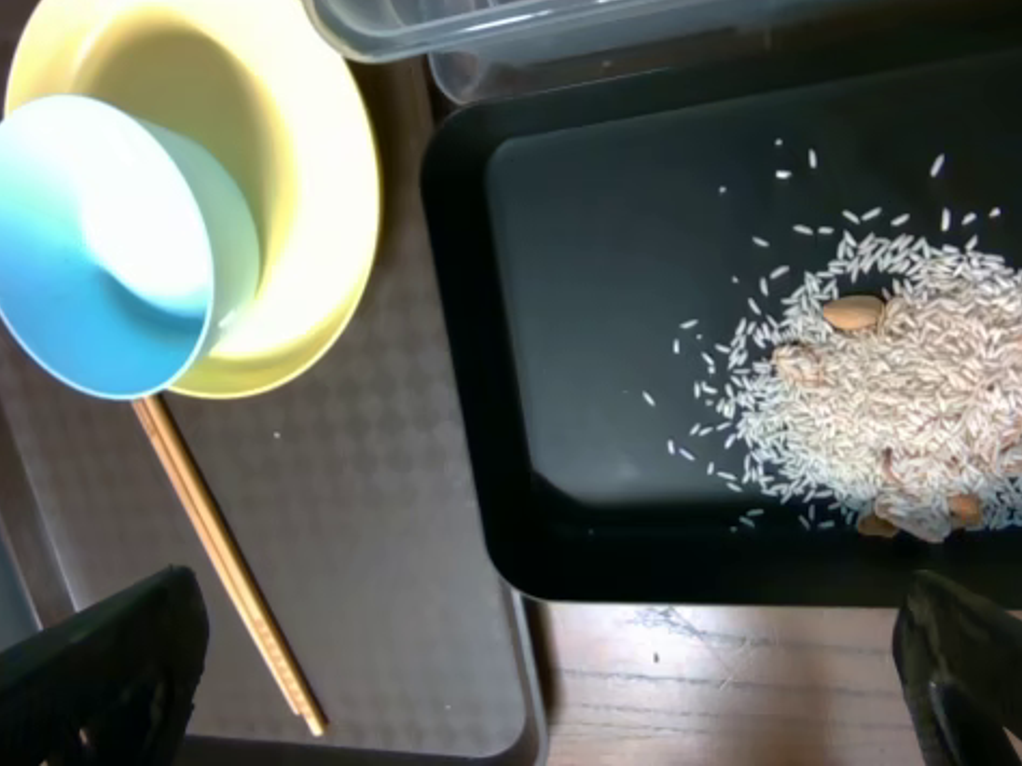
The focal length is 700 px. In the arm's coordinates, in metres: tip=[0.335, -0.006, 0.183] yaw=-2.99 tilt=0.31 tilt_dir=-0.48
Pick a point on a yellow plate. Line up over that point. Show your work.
Yellow plate: at (210, 61)
Where the gripper would land: (665, 347)
Gap right in the picture: about -0.193 m
Gap up in the picture: about 0.111 m
Picture right, in the arm's axes = (cos(yaw), sin(yaw)) = (cos(-2.99), sin(-2.99)) = (-0.989, -0.151)
Picture up, in the arm's axes = (-sin(yaw), cos(yaw)) = (0.151, -0.989)
Move = gap right * picture right + gap up * picture up = -0.193 * (-0.989, -0.151) + 0.111 * (0.151, -0.989) = (0.208, -0.081) m
Target = tip + move = (0.335, -0.006) + (0.208, -0.081) = (0.543, -0.087) m
Distance to move = sqrt(0.208^2 + (-0.081)^2) = 0.223 m
Already lined up (within 0.02 m)? 0.223 >= 0.02, so no
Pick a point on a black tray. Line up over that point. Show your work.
Black tray: at (594, 234)
Where the gripper would land: (665, 347)
Gap right in the picture: about -0.029 m
Gap up in the picture: about 0.044 m
Picture right, in the arm's axes = (cos(yaw), sin(yaw)) = (cos(-2.99), sin(-2.99)) = (-0.989, -0.151)
Picture up, in the arm's axes = (-sin(yaw), cos(yaw)) = (0.151, -0.989)
Move = gap right * picture right + gap up * picture up = -0.029 * (-0.989, -0.151) + 0.044 * (0.151, -0.989) = (0.035, -0.039) m
Target = tip + move = (0.335, -0.006) + (0.035, -0.039) = (0.370, -0.045) m
Distance to move = sqrt(0.035^2 + (-0.039)^2) = 0.052 m
Already lined up (within 0.02 m)? 0.052 >= 0.02, so no
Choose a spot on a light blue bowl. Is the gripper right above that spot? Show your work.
Light blue bowl: at (113, 227)
Where the gripper would land: (665, 347)
Gap right in the picture: about -0.257 m
Gap up in the picture: about 0.042 m
Picture right, in the arm's axes = (cos(yaw), sin(yaw)) = (cos(-2.99), sin(-2.99)) = (-0.989, -0.151)
Picture up, in the arm's axes = (-sin(yaw), cos(yaw)) = (0.151, -0.989)
Move = gap right * picture right + gap up * picture up = -0.257 * (-0.989, -0.151) + 0.042 * (0.151, -0.989) = (0.261, -0.003) m
Target = tip + move = (0.335, -0.006) + (0.261, -0.003) = (0.596, -0.009) m
Distance to move = sqrt(0.261^2 + (-0.003)^2) = 0.261 m
Lined up (within 0.02 m)? 0.261 >= 0.02, so no
